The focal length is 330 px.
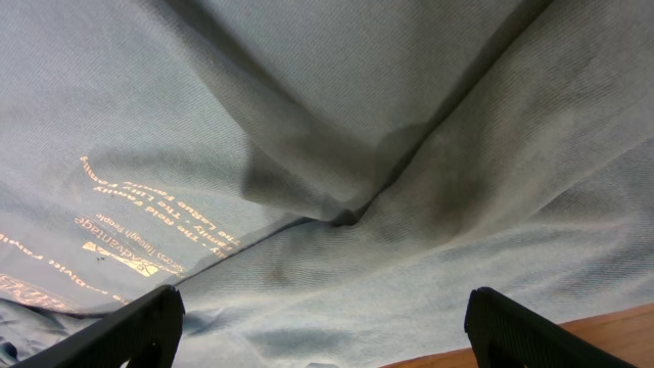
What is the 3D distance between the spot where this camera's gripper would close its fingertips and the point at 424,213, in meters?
0.04

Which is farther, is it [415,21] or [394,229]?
[394,229]

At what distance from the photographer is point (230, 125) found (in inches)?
4.86

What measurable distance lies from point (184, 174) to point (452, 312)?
14.5cm

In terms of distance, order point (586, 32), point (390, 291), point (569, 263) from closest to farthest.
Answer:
1. point (586, 32)
2. point (569, 263)
3. point (390, 291)

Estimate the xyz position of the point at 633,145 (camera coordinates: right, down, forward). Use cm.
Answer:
(9.1, -1.1, 9.6)

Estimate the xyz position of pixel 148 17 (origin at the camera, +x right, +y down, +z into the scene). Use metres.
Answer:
(-0.055, -0.052, 0.103)

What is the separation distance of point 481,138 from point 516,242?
6.1 cm

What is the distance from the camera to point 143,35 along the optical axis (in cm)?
10.8

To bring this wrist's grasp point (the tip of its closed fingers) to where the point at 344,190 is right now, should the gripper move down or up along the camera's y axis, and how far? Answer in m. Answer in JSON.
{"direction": "up", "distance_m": 0.032}

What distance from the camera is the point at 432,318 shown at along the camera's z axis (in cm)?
17.2

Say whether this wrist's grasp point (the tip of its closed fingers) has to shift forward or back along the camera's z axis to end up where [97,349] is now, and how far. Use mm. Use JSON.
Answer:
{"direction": "back", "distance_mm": 34}

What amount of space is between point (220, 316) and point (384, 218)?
0.495ft

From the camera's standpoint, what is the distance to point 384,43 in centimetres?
9.5

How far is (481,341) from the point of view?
8.7 centimetres

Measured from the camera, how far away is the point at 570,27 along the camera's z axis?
0.259ft

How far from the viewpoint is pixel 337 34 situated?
3.79 inches

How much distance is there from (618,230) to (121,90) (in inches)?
7.50

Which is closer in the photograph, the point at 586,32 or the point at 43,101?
the point at 586,32

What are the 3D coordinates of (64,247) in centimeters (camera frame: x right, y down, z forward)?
(-16.0, 4.0, 20.2)

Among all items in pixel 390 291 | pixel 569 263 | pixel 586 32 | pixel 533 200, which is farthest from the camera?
pixel 390 291

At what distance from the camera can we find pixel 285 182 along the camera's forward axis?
0.13 metres

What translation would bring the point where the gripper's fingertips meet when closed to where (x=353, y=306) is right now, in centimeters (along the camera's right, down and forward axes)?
(1.6, 3.2, 8.4)

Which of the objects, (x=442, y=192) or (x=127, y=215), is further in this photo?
(x=127, y=215)

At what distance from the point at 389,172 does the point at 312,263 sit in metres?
0.05

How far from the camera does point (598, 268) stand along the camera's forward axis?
132 mm

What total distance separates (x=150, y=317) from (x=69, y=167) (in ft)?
0.38
